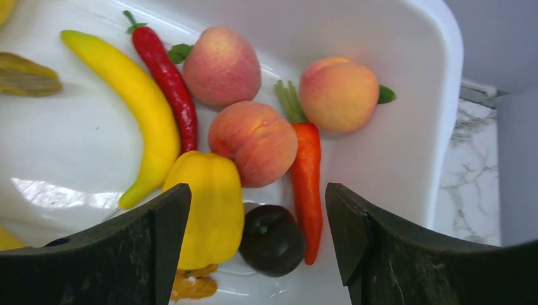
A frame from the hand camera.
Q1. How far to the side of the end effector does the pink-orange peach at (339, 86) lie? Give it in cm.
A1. My estimate is 6.8 cm right.

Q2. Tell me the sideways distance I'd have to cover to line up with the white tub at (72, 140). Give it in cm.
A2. Roughly 16.6 cm left for the white tub at (72, 140).

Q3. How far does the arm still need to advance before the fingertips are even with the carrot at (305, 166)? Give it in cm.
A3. About 8.4 cm along the axis.

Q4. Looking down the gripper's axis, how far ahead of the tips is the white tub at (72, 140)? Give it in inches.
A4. 3.2 in in the pointing direction.

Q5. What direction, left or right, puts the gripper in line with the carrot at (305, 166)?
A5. Pretty sure it's right.

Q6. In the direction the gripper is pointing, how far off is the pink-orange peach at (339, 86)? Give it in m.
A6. Around 0.120 m forward.

